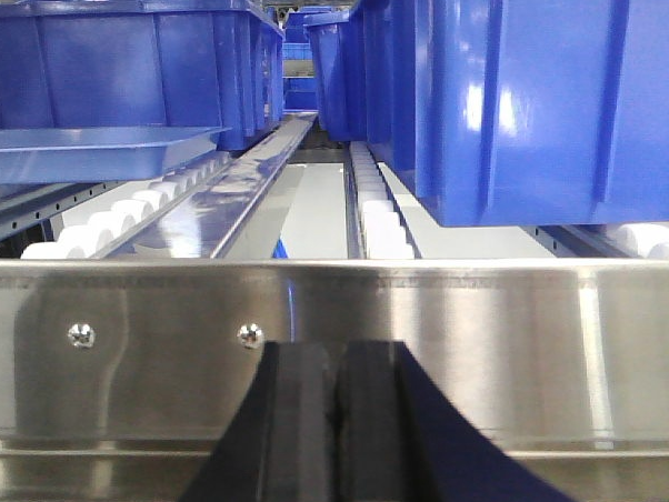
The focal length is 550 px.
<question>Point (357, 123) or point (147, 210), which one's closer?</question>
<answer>point (147, 210)</answer>
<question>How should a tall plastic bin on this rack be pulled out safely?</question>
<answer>Grip it firmly and slide it out slowly along the rollers, keeping it level.</answer>
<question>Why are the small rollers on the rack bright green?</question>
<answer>They're white, not green.</answer>
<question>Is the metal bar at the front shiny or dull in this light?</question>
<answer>Shiny</answer>
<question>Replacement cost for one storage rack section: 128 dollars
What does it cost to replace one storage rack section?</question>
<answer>Replacing one storage rack section costs 128 dollars.</answer>
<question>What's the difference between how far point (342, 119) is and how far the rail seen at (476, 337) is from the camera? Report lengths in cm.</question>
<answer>56.9 centimetres</answer>
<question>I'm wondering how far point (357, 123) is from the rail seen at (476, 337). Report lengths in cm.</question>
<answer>59.4 centimetres</answer>
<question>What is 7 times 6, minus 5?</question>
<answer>It's 37.</answer>
